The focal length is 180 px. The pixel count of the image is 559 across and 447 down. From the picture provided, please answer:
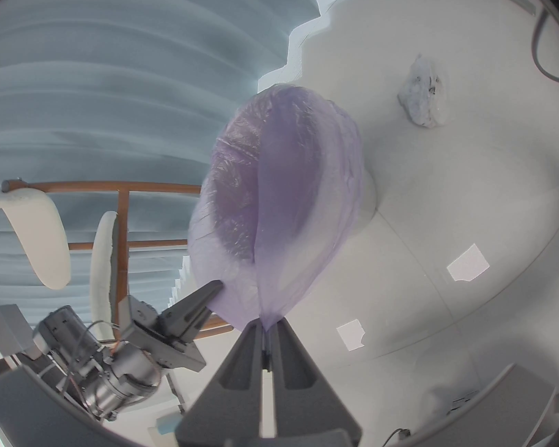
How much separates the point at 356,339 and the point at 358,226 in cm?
24.8

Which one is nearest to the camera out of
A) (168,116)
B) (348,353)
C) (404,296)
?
(404,296)

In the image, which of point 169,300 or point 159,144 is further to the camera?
point 169,300

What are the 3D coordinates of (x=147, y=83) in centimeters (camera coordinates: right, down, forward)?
(-34.5, -37.7, 32.3)

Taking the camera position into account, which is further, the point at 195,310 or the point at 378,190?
the point at 378,190

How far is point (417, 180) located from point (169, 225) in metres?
0.863

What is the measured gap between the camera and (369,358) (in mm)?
302

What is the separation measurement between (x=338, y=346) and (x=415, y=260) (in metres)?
0.261

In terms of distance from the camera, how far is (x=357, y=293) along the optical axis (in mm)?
341

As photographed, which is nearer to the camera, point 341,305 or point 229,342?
point 341,305

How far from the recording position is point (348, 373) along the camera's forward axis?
32.6 cm

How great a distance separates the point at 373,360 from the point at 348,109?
0.561 metres

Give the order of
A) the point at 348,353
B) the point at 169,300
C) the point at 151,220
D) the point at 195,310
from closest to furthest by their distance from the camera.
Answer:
the point at 195,310
the point at 348,353
the point at 151,220
the point at 169,300

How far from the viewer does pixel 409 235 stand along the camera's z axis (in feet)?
0.924

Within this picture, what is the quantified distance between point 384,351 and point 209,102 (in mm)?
794

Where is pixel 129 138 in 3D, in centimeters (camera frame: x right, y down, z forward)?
(-44.4, -26.1, 39.6)

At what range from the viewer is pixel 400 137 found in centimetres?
28.7

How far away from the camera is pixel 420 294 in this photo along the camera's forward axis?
0.258 metres

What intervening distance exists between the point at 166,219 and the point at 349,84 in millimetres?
812

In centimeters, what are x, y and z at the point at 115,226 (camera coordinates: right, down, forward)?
(-39.2, 0.3, 32.6)

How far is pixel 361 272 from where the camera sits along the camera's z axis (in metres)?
0.340

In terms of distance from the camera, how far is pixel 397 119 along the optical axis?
0.940 ft

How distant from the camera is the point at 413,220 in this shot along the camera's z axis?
277 millimetres
